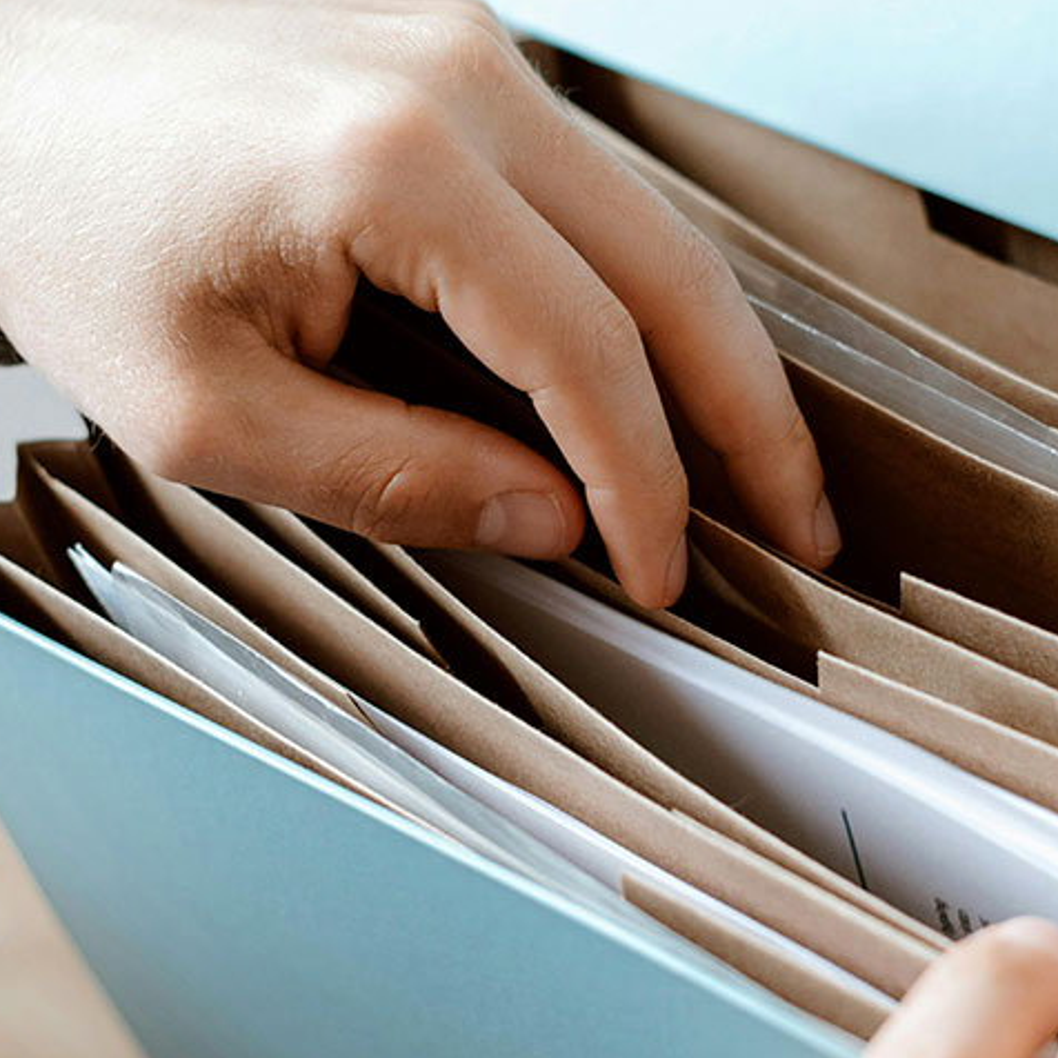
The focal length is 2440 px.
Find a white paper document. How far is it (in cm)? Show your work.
Pixel: (425, 772)
Edge pixels: (72, 563), (881, 1003)
Size in pixels = sqrt((881 - 72)^2 + (1003 - 563)^2) = 921 px
Physical size: about 13.2 cm
Distance from the camera = focal length * physical size / size in pixels = 2440 * 13.2 / 921 = 35.0 cm
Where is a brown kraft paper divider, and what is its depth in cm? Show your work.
Pixel: (550, 765)
Edge pixels: (45, 478), (919, 959)
Size in pixels = sqrt((919 - 45)^2 + (959 - 478)^2) = 998 px
Physical size: about 13.8 cm
Distance from the camera = focal length * physical size / size in pixels = 2440 * 13.8 / 998 = 33.7 cm
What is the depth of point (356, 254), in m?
0.381
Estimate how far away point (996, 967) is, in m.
0.303
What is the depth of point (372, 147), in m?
0.372
